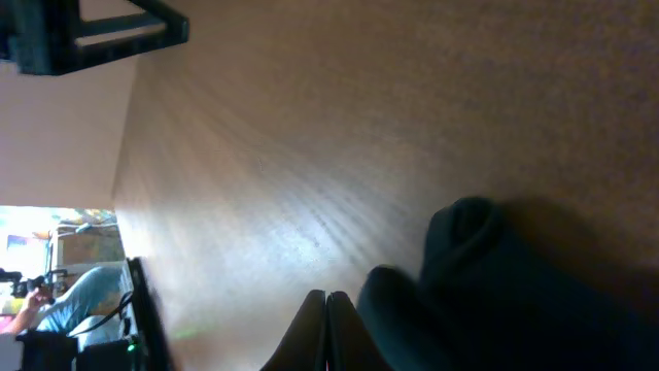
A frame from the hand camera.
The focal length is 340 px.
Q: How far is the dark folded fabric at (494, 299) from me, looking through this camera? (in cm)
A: roughly 13.5 cm
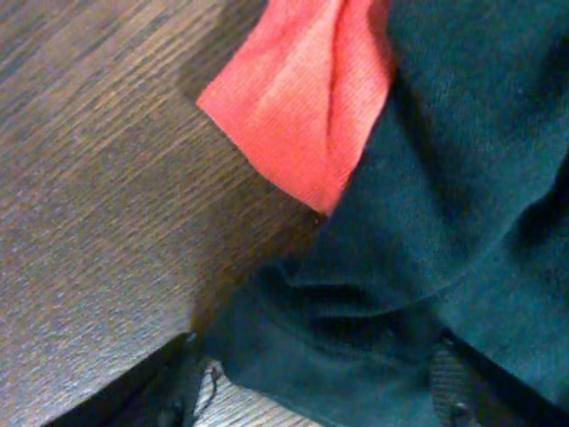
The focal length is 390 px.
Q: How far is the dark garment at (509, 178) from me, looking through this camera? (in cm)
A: roughly 6.9 cm
